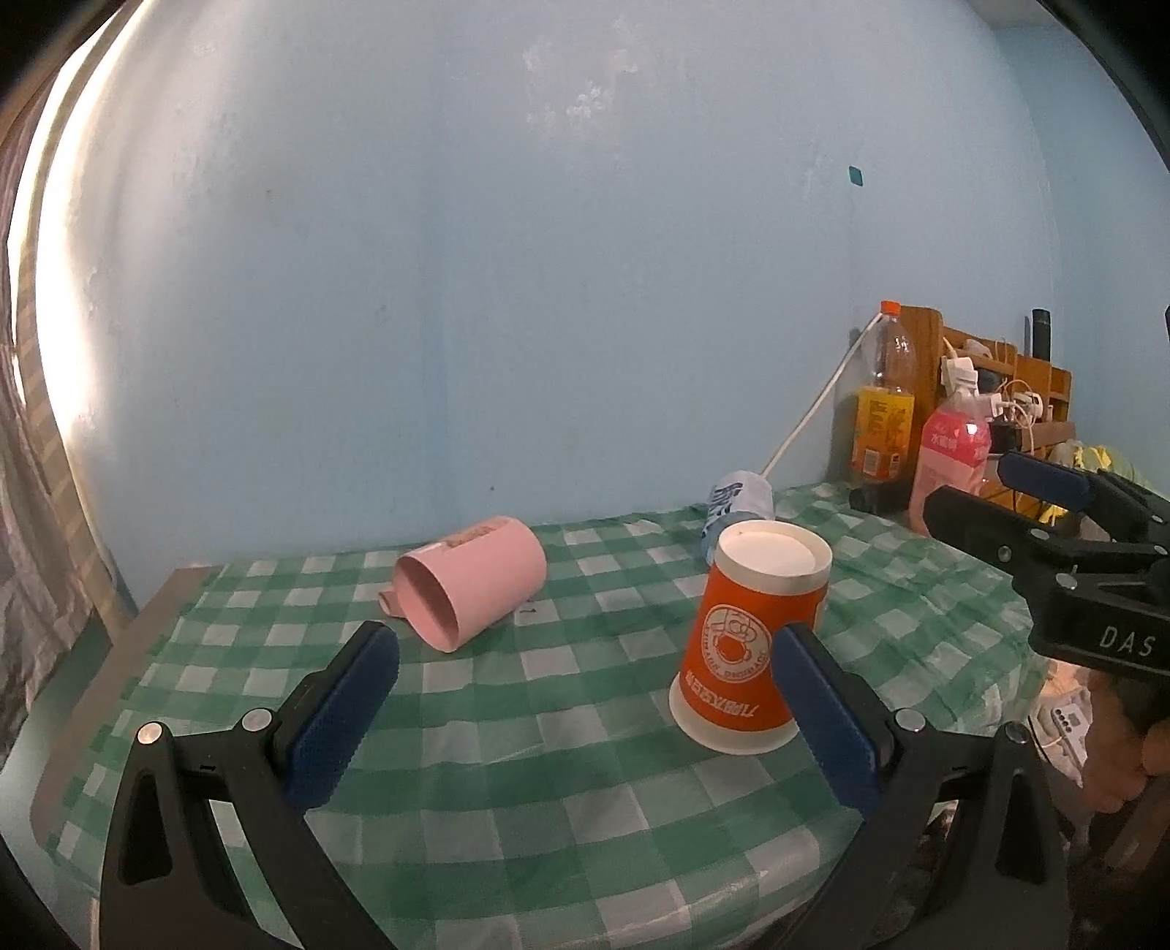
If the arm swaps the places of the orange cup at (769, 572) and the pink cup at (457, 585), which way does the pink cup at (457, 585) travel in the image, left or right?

Right.

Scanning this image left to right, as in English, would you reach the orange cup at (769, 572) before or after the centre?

After.

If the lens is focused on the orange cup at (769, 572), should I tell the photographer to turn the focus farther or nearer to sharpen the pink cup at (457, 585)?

Farther.

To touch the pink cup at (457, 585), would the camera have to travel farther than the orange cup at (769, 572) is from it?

Yes.

